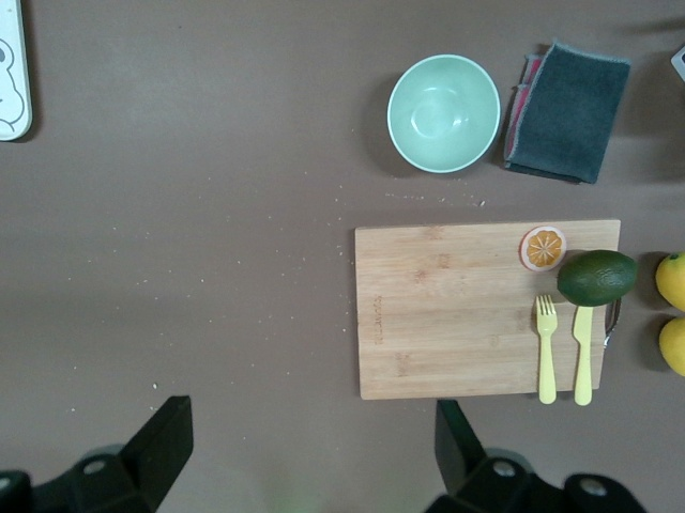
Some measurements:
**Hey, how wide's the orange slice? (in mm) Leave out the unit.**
56

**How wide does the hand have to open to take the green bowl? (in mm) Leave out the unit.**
119

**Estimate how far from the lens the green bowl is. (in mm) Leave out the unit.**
475

